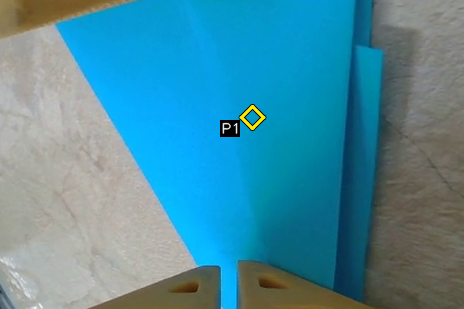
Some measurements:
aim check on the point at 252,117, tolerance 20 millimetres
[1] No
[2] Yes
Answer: 1
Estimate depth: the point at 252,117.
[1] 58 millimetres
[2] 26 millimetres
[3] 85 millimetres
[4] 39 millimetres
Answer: 3
